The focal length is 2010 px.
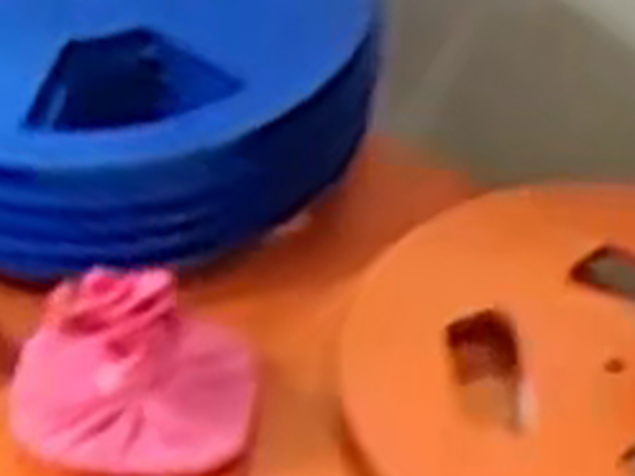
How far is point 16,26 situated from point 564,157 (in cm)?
53.9

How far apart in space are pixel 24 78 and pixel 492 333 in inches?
11.05

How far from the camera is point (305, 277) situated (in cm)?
107.0

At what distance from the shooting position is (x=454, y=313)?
1.033m

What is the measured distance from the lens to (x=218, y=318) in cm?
104.6

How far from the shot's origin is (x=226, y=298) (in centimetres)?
106.2

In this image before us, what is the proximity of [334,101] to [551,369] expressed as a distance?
0.175 m

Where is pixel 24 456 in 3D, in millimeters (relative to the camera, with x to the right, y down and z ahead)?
(-142, 106, 968)

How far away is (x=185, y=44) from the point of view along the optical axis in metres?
1.072

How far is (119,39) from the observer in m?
1.071

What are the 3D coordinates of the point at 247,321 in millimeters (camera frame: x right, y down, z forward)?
(-37, 43, 1048)

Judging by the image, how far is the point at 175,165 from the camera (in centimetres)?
102.3

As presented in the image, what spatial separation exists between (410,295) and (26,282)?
0.672 feet

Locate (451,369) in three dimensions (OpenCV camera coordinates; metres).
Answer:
(0.067, 0.066, 1.012)

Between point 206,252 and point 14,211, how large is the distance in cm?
11.0

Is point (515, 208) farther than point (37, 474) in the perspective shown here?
Yes

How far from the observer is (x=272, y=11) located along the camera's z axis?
1.093m

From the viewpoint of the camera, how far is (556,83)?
1420mm

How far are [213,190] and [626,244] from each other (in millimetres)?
217
